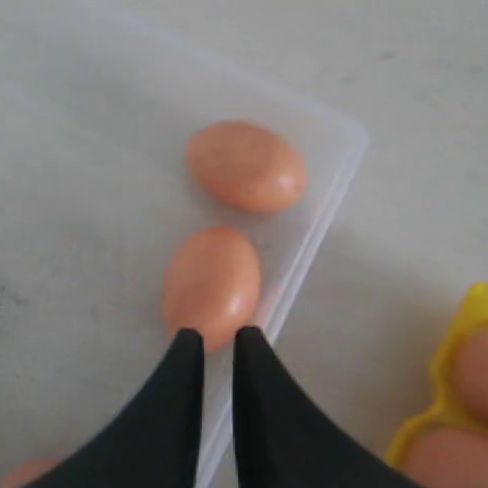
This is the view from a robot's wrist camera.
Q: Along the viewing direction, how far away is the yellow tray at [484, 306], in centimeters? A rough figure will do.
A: 23 centimetres.
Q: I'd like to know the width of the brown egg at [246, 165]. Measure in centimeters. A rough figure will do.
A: 4 centimetres.
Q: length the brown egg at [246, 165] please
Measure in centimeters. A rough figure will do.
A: 6 centimetres.
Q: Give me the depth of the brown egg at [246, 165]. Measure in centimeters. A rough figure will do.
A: 22 centimetres.
